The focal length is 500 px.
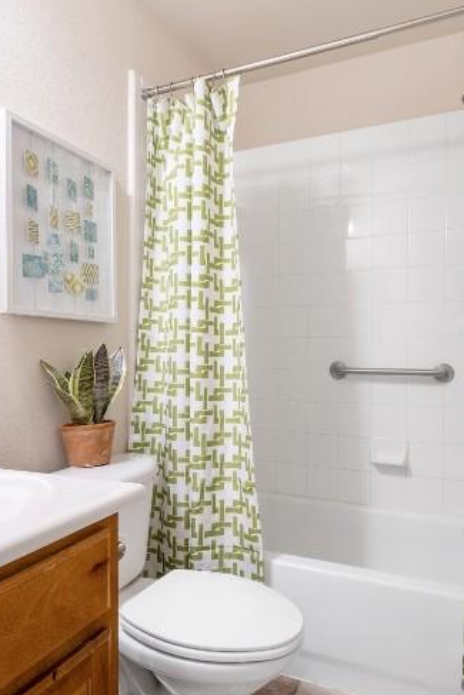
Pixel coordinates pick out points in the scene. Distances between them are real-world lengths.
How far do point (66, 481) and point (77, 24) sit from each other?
140 cm

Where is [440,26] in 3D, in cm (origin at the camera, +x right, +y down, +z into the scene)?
(84, -129, 201)

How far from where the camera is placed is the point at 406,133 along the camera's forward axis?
2.09 meters

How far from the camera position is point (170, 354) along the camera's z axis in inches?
66.5

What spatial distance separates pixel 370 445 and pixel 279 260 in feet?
3.08

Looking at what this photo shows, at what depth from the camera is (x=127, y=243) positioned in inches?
71.4

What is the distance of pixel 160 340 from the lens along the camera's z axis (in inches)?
69.7

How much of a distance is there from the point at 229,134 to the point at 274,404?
1193 millimetres

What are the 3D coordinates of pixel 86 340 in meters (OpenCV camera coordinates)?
(-0.46, -0.02, 1.63)

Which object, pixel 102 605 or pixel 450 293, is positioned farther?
pixel 450 293

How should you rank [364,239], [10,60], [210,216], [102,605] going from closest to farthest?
[102,605]
[10,60]
[210,216]
[364,239]

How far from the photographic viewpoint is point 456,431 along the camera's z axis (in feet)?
6.46

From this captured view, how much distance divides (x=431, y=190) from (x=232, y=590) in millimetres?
1689

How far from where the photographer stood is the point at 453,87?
209 cm

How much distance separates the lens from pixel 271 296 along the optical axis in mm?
2374

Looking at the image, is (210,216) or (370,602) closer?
(370,602)

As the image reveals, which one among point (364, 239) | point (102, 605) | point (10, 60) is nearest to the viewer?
point (102, 605)

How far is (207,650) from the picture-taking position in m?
1.06

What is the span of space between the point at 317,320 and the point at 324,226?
1.40ft

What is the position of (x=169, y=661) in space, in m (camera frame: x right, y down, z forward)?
(-0.13, 0.69, 1.10)

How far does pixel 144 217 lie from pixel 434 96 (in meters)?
1.35

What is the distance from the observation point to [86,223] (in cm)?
160

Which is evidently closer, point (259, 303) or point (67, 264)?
point (67, 264)
